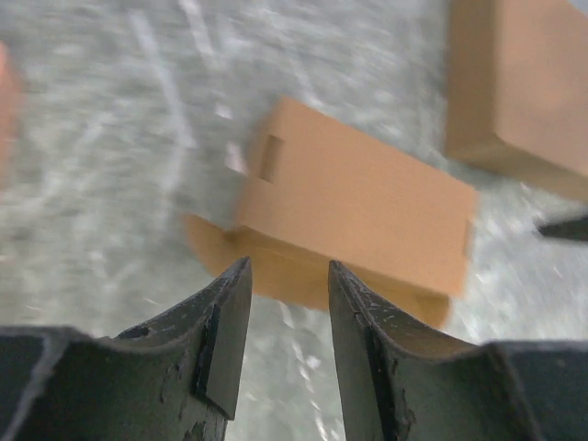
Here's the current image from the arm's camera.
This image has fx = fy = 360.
How far is the point at [483, 138] from me, looking through this camera in centimetres? Format: JSON
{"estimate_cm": 31.2}

Estimate the distance from the camera to the point at [265, 109]. Answer in centimetres. Format: JSON
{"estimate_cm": 28.1}

From where this photo was taken, how far away is the point at [106, 155] in centimetres? Format: JSON
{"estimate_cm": 23.0}

